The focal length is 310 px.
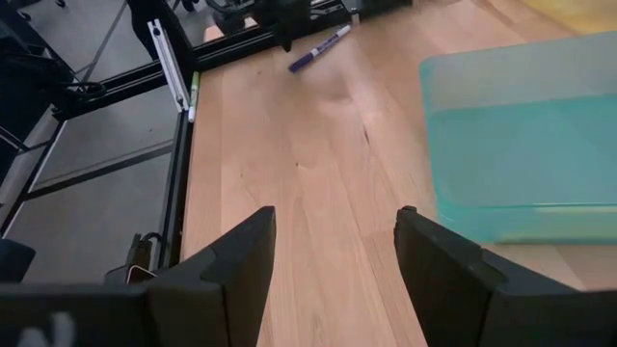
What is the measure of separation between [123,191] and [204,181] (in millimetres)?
1563

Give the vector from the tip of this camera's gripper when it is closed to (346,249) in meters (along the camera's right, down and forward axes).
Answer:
(0.025, 0.053, 0.179)

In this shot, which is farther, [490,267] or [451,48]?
[451,48]

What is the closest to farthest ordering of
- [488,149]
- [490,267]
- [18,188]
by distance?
[490,267] < [488,149] < [18,188]

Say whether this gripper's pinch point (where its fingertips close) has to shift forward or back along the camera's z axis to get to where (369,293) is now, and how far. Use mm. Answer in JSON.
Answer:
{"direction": "forward", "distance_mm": 149}

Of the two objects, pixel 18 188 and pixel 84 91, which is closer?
pixel 84 91

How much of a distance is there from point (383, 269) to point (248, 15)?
38.3 cm

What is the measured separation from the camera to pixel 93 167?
1.926m

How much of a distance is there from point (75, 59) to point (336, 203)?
11.306ft

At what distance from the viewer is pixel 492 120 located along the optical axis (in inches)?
13.23

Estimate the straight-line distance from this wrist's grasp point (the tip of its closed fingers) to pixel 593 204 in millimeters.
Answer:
198

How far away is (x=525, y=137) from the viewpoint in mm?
312

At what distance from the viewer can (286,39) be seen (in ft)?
1.659

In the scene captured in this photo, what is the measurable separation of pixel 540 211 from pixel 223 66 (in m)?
0.536

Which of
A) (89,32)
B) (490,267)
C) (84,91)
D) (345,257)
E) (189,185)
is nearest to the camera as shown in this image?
(490,267)

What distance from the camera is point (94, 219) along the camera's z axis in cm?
161.3

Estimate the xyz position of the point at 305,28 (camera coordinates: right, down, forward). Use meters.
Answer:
(-0.005, -0.255, 0.555)

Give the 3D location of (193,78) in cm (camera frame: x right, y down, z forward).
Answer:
(-20.8, -16.9, 56.6)

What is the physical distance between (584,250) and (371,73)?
0.312 meters

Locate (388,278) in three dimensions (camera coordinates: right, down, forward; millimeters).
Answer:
(68, 89, 262)

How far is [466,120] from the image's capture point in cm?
34.4

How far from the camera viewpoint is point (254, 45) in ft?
1.861

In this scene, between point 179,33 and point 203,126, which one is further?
point 179,33

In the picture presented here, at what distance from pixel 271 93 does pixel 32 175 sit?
2387mm

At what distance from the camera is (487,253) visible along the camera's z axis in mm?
72

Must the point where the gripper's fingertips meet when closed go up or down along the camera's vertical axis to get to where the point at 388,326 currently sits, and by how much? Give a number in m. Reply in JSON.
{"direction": "down", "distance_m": 0.100}

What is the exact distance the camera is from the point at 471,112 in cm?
35.0
